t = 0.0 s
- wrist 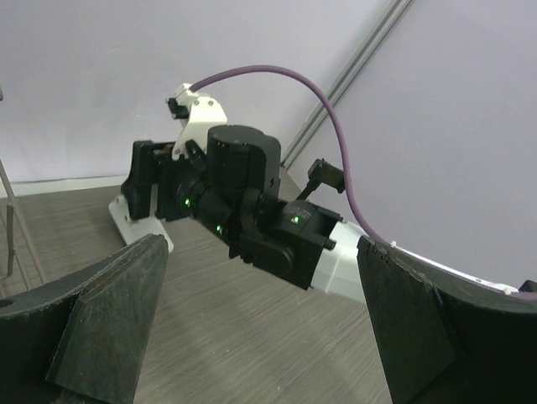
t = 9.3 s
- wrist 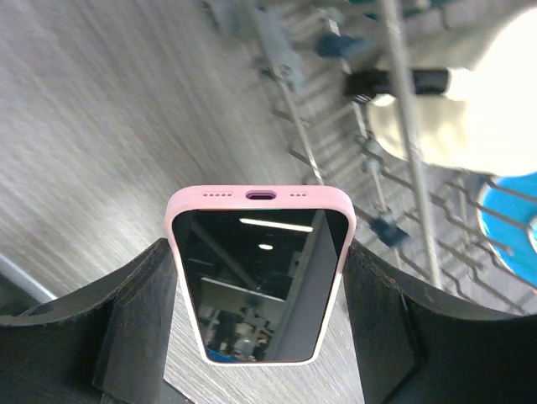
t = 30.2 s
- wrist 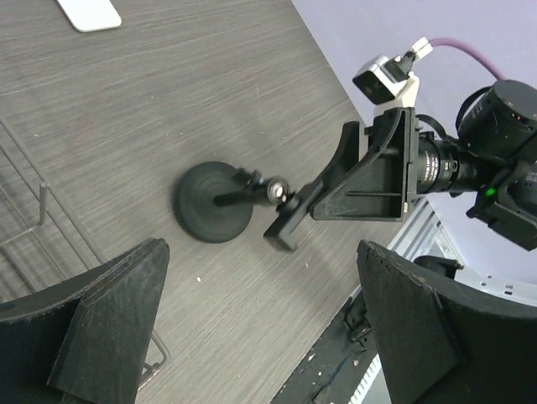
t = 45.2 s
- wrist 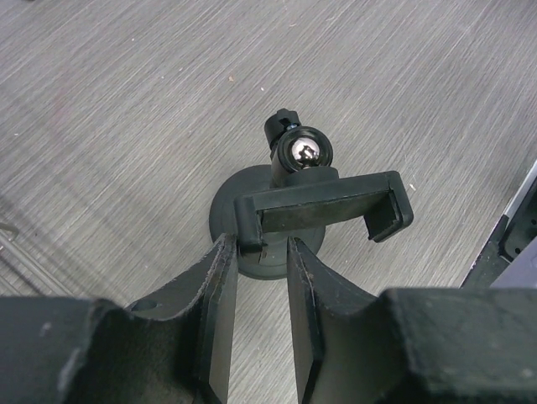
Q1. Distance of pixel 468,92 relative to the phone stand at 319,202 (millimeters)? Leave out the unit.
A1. 363

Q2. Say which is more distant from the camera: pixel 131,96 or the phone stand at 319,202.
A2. pixel 131,96

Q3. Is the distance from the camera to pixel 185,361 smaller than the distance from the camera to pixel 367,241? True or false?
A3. True

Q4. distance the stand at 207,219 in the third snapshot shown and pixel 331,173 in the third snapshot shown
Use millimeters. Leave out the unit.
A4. 184

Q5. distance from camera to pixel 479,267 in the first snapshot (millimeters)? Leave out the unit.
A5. 647

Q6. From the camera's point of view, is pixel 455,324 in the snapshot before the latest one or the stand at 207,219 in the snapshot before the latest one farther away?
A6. stand at 207,219 in the snapshot before the latest one

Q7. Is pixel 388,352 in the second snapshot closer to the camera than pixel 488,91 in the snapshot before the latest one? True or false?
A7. True

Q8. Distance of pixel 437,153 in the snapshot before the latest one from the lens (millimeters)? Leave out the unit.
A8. 323

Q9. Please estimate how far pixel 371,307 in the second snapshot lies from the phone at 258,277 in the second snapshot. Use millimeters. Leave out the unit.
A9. 60

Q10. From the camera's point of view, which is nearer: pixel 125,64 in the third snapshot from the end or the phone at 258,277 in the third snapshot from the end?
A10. phone at 258,277 in the third snapshot from the end

